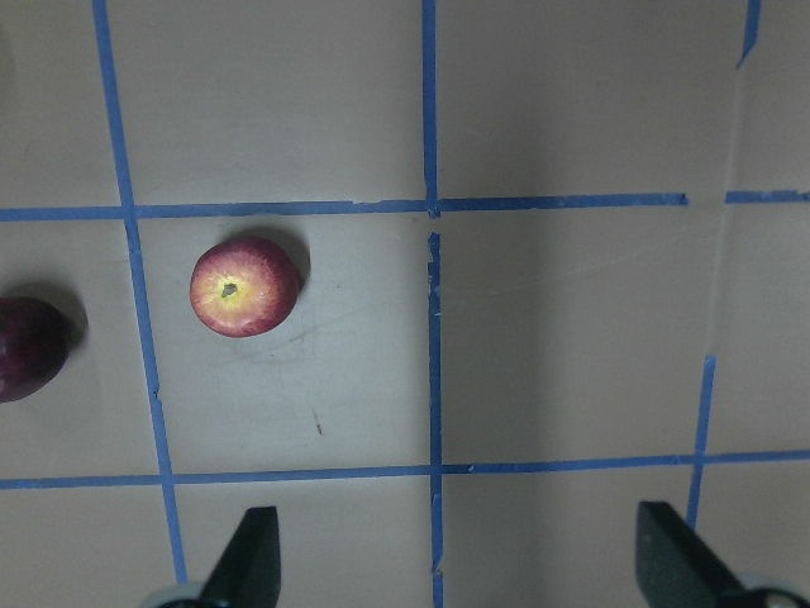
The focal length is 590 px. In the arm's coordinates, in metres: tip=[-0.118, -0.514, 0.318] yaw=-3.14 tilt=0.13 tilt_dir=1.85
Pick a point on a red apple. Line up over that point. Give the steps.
Red apple: at (246, 284)
Spot straight below the gripper: (411, 282)
Gap right in the image ≈ -0.119 m
Gap up in the image ≈ 0.014 m
Image right, in the arm's axes = (cos(yaw), sin(yaw)) = (cos(-3.14), sin(-3.14)) = (-1.000, -0.002)
Image up, in the arm's axes = (-sin(yaw), cos(yaw)) = (0.002, -1.000)
Move = gap right · image right + gap up · image up = -0.119 · (-1.000, -0.002) + 0.014 · (0.002, -1.000) = (0.119, -0.014) m
Target = tip + move = (-0.118, -0.514) + (0.119, -0.014) = (0.001, -0.528) m
Distance to move = √(0.119² + (-0.014)²) = 0.120 m
Already lined up (within 0.02 m)? 0.120 ≥ 0.02, so no
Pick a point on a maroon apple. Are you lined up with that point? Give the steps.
Maroon apple: at (34, 332)
Spot straight below the gripper: (411, 282)
Gap right in the image ≈ -0.283 m
Gap up in the image ≈ -0.022 m
Image right, in the arm's axes = (cos(yaw), sin(yaw)) = (cos(-3.14), sin(-3.14)) = (-1.000, -0.002)
Image up, in the arm's axes = (-sin(yaw), cos(yaw)) = (0.002, -1.000)
Move = gap right · image right + gap up · image up = -0.283 · (-1.000, -0.002) + (-0.022) · (0.002, -1.000) = (0.283, 0.023) m
Target = tip + move = (-0.118, -0.514) + (0.283, 0.023) = (0.165, -0.491) m
Distance to move = √(0.283² + 0.023²) = 0.284 m
Lined up (within 0.02 m)? 0.284 ≥ 0.02, so no
